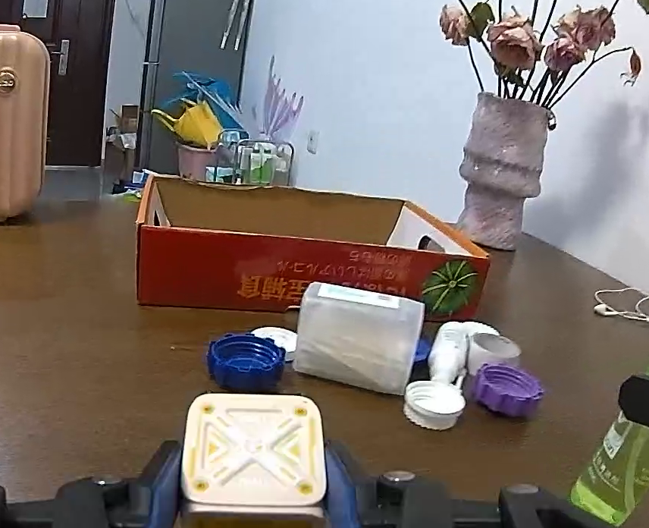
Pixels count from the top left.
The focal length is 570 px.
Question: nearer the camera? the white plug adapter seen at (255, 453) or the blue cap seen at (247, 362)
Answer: the white plug adapter

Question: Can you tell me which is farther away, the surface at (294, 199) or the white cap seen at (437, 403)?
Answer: the surface at (294, 199)

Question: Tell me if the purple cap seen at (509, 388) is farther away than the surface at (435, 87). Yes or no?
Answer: no

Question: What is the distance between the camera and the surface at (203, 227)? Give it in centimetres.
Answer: about 68.4 centimetres

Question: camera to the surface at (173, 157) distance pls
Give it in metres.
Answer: about 3.186 metres

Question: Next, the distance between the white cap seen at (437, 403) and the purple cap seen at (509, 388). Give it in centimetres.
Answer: about 6.5 centimetres

